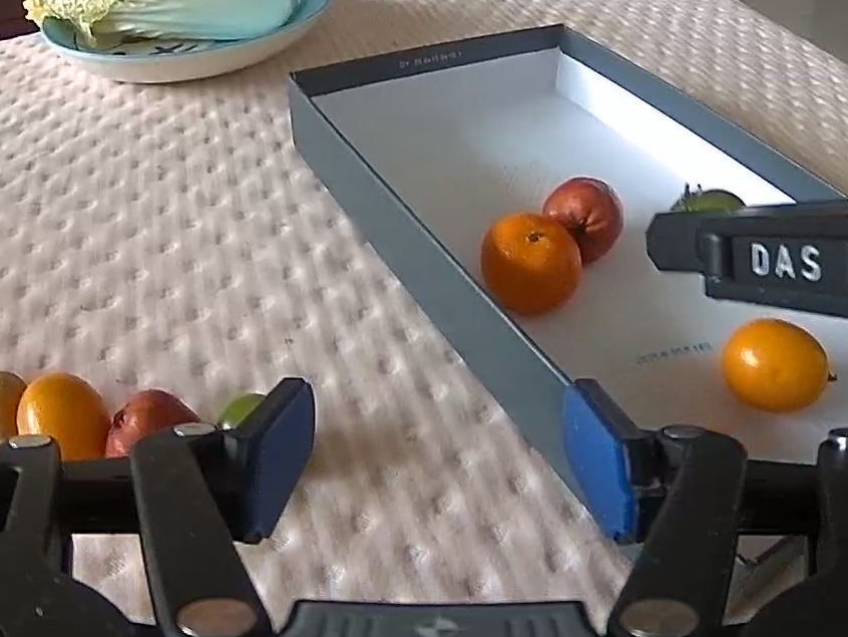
### Would the left arm have the shorter reach to the tangerine located at 773,363, if arms stood at the photo's left and right edges?
no

### To tow the tangerine located at 773,363 toward the nearer side edge of the picture, do you pull it left?
no

